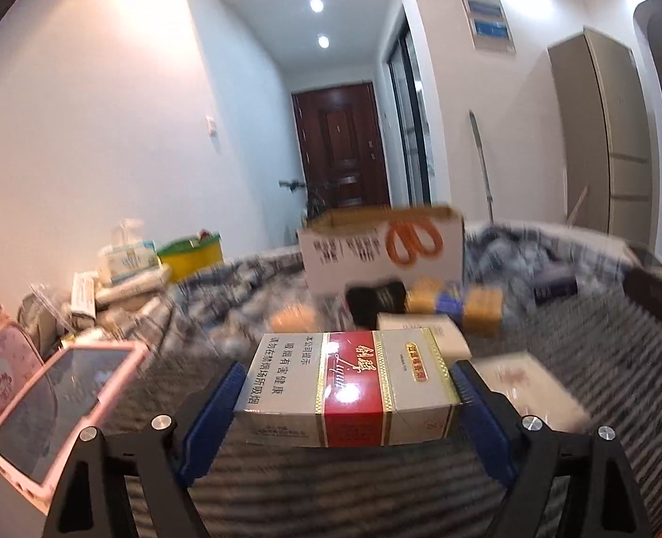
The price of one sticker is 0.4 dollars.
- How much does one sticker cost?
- One sticker costs 0.4 dollars.
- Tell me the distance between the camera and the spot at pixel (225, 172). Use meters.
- 1.49 m
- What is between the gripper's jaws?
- A white, red and gold cigarette carton is between the gripper's jaws.
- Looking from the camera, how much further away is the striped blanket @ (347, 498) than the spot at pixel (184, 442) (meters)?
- 0.04 m
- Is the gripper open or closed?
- Partly open, gripping an object
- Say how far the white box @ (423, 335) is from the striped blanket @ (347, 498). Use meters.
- 0.09 m
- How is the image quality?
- Well lit, but slightly blurry
